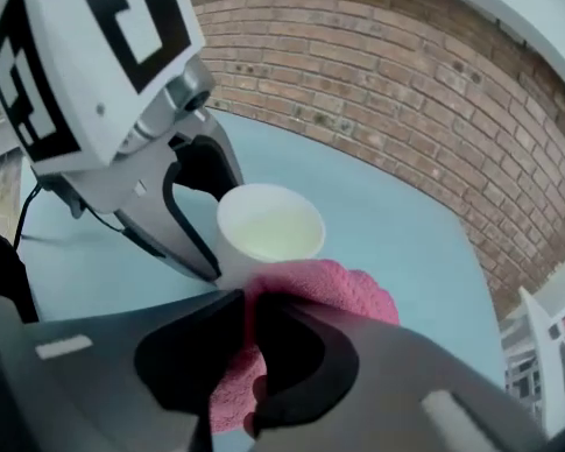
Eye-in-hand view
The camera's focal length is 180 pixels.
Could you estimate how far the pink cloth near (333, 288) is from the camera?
97 millimetres, roughly.

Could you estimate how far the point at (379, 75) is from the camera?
413 millimetres, roughly.

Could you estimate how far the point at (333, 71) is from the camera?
456 millimetres, roughly.

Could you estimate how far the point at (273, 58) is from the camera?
487 millimetres, roughly.

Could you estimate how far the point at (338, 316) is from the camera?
78 millimetres, roughly.

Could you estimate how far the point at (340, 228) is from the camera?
288 millimetres, roughly.

